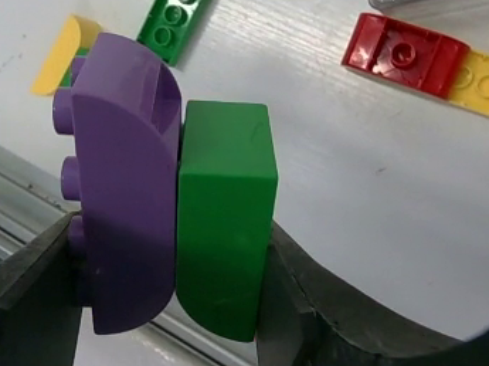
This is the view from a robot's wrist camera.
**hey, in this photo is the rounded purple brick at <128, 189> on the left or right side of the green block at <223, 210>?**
Left

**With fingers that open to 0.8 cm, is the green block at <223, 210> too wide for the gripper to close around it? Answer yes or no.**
Yes

